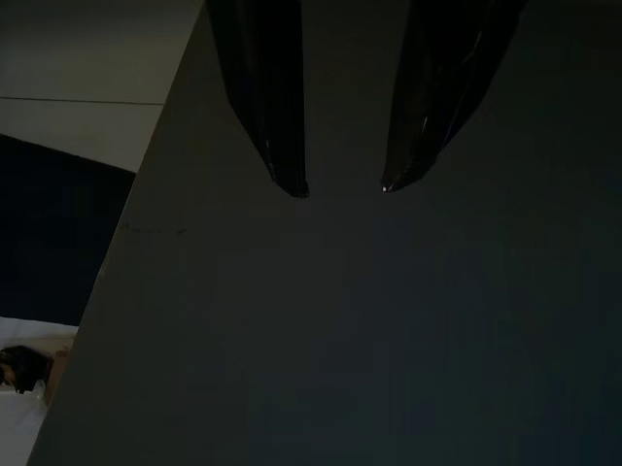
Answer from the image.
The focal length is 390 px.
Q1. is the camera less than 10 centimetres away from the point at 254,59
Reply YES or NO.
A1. YES

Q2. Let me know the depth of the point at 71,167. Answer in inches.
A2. 38.0 inches

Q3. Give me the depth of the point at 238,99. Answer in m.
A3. 0.076 metres

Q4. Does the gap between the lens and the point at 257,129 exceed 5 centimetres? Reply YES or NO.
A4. YES

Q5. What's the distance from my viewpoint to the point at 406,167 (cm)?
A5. 9.5 centimetres

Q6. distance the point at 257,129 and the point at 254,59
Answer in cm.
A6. 1.7 centimetres

